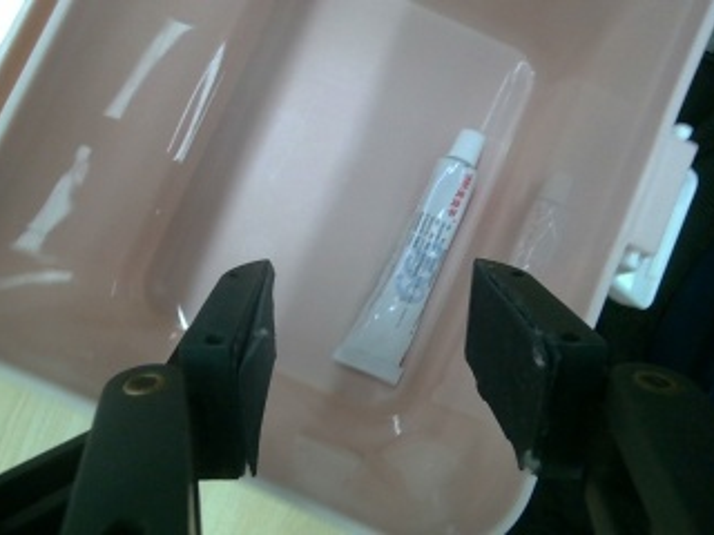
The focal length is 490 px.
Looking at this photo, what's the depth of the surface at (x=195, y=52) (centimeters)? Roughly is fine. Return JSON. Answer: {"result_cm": 21}
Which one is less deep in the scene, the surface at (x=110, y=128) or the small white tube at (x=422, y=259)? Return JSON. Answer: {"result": "surface at (x=110, y=128)"}
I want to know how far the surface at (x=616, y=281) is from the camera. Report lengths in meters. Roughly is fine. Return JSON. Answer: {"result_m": 0.14}
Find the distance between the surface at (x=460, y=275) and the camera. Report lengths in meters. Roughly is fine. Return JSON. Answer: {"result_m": 0.25}
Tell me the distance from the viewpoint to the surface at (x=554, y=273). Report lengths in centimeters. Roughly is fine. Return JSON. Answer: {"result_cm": 16}
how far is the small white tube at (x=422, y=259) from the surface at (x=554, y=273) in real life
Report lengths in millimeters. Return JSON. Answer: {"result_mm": 91}
